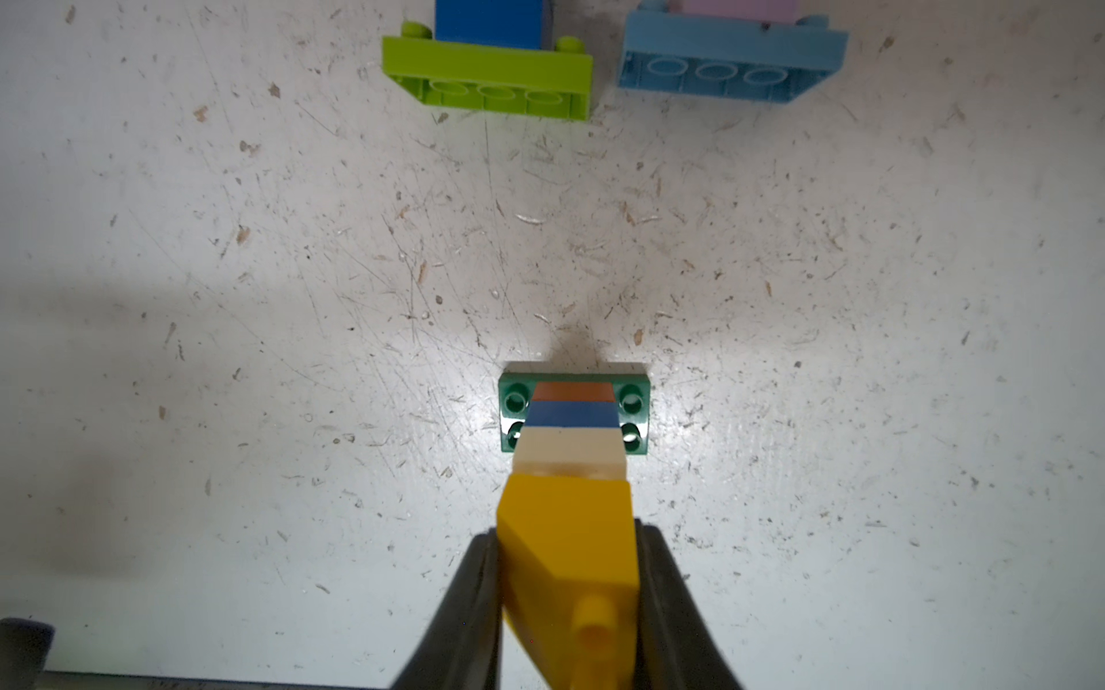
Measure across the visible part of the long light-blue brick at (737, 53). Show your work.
Physical size ≈ 6.6 cm
Opposite edges: (624, 42), (842, 64)
Apparent size = √((842 - 624)² + (64 - 42)²) = 219 px
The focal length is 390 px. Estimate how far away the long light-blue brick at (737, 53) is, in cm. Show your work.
Distance from the camera = focal length · physical size / apparent size = 390 · 6.6 / 219 = 11.8 cm
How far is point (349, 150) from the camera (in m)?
0.16
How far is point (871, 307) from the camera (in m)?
0.16
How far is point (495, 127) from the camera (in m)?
0.15
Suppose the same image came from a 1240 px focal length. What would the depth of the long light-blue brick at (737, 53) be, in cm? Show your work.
Distance from the camera = focal length · physical size / apparent size = 1240 · 6.6 / 219 = 37.4 cm
